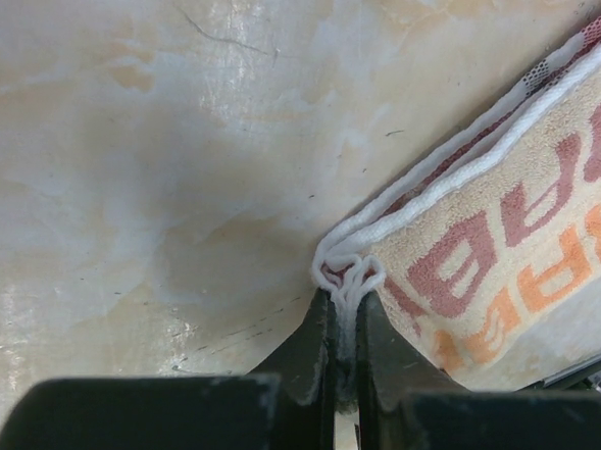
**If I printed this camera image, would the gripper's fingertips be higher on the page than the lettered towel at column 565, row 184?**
No.

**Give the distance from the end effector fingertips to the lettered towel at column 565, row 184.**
97 millimetres.

